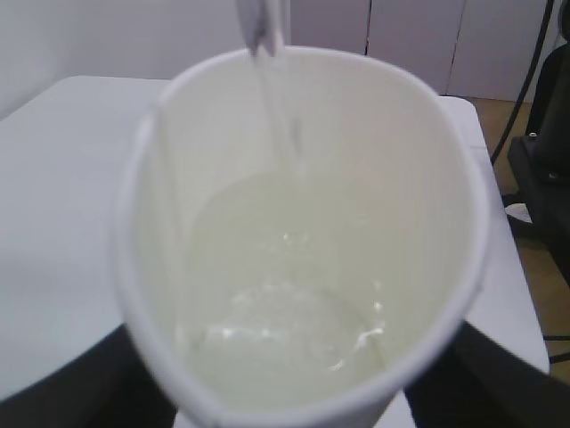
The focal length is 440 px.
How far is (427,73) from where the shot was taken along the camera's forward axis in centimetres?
219.3

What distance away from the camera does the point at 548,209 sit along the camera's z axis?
0.370m

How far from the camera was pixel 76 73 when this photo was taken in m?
0.700

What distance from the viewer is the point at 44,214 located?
16.16 inches

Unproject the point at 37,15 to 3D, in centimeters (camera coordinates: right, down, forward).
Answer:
(-33.9, -25.3, 60.7)

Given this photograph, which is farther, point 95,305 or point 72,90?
point 72,90

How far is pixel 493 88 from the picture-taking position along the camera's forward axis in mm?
2185

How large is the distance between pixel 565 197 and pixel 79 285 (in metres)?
0.410

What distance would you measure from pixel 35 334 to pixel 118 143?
0.260 metres

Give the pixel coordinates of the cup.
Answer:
(303, 249)

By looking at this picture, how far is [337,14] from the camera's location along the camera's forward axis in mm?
2072

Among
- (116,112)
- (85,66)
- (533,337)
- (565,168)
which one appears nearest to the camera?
(533,337)

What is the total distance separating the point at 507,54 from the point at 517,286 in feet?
6.813

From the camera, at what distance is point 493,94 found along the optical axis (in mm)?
2203

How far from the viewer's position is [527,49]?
80.29 inches

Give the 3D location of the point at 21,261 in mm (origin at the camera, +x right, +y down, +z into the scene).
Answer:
(-216, 51, 363)

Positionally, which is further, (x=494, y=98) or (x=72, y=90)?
(x=494, y=98)

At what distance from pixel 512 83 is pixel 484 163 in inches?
77.77
